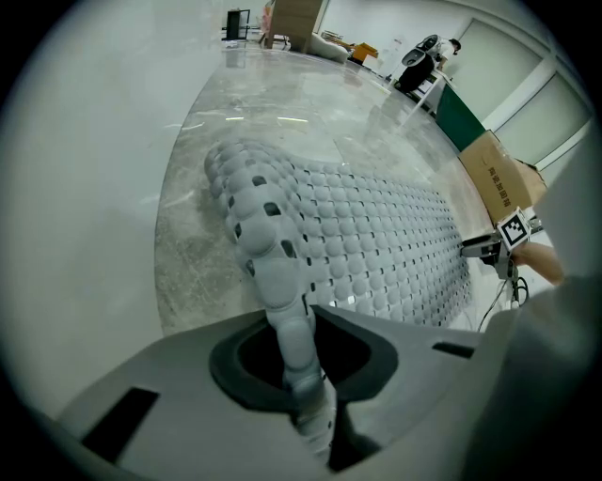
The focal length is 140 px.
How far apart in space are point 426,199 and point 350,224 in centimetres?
29.2

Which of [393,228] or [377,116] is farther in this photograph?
[377,116]

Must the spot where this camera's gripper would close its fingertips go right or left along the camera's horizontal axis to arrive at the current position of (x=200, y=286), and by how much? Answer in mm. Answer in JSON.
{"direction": "left", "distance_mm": 119}

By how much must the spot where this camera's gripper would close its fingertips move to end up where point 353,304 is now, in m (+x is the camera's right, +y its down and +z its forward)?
(0.062, 0.033, 0.060)

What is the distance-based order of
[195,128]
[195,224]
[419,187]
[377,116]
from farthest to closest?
[377,116] > [419,187] > [195,128] > [195,224]

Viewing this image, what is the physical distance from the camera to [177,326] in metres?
0.115

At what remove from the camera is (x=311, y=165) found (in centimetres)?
22.7

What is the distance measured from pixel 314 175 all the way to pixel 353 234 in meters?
0.114

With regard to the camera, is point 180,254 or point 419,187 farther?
point 419,187

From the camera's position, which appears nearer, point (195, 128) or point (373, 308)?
point (373, 308)

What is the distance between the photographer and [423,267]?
222 mm

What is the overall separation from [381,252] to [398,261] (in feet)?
0.132

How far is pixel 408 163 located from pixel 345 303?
44.0 centimetres

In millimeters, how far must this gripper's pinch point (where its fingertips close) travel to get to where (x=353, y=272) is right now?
98

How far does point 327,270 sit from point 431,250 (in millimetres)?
258

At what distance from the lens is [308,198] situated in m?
0.203

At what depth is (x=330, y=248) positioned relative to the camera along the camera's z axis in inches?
7.35

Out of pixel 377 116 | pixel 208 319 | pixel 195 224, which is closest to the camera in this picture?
pixel 208 319

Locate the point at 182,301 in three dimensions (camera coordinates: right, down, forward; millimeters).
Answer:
(-131, 70, 127)

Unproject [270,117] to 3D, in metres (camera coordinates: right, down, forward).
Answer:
(-0.064, -0.268, 0.254)

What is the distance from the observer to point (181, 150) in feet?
0.600

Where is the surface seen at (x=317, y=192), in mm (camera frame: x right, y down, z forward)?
(27, -72, 211)

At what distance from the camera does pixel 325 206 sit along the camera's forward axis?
0.206 m

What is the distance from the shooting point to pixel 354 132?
307 mm

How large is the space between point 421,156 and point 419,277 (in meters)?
0.496

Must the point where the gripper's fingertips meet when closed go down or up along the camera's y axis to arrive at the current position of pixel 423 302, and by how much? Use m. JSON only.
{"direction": "down", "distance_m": 0.063}

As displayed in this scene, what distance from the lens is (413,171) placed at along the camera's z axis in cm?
32.7
